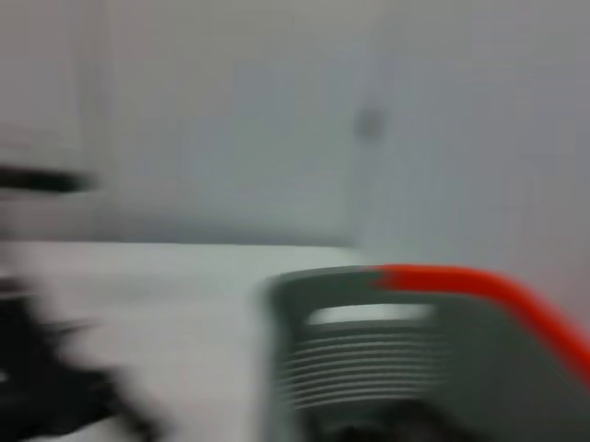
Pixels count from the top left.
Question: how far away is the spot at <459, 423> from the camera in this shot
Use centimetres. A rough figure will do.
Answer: about 56cm

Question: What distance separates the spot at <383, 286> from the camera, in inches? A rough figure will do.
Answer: about 20in

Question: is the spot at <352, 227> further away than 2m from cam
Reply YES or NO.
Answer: NO

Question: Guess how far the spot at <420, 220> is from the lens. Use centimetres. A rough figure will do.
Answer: about 75cm

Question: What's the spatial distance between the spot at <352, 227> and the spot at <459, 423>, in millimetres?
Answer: about 342mm

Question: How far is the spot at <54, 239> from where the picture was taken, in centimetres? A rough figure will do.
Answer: about 78cm

